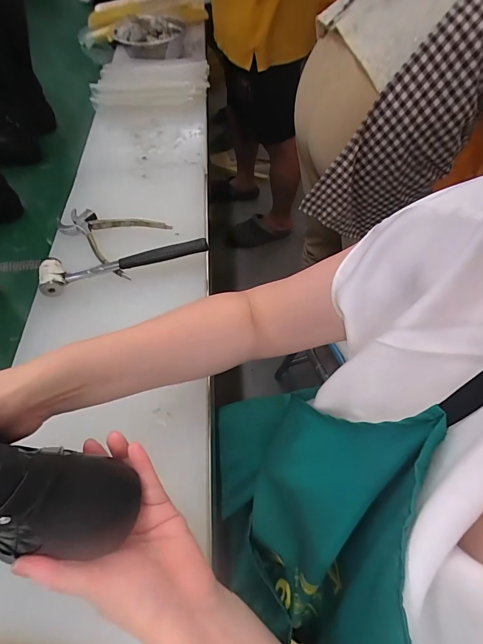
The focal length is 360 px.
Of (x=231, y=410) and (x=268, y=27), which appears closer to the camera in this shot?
(x=231, y=410)

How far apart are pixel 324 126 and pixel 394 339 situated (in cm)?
88.3

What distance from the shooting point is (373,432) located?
26.8 cm

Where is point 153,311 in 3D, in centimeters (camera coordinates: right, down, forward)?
(-13.8, -1.6, 57.1)

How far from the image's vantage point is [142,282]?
1.752ft

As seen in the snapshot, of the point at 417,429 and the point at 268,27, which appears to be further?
the point at 268,27

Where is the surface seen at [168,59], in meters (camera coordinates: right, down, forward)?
(-0.146, -0.529, 0.734)

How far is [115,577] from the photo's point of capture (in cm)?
22.4

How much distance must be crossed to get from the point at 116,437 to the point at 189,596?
0.112m

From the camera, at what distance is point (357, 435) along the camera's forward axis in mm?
281

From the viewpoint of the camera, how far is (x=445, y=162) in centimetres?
65.7

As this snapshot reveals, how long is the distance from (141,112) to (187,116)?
96 millimetres

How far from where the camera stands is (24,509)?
0.642ft

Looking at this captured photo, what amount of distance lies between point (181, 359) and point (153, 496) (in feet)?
0.391

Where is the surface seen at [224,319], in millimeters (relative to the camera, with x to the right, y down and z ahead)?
(-16, -2, 348)

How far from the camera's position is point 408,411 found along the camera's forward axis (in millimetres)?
259

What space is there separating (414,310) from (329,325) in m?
0.123

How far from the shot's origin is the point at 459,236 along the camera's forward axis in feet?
0.721

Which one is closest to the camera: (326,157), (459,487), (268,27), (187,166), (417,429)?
(459,487)

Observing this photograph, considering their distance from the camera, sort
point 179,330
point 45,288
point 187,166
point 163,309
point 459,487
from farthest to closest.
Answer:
1. point 187,166
2. point 163,309
3. point 45,288
4. point 179,330
5. point 459,487

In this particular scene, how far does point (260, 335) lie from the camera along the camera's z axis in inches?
14.37

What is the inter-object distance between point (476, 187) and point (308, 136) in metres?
0.822

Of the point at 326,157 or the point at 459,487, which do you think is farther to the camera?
the point at 326,157
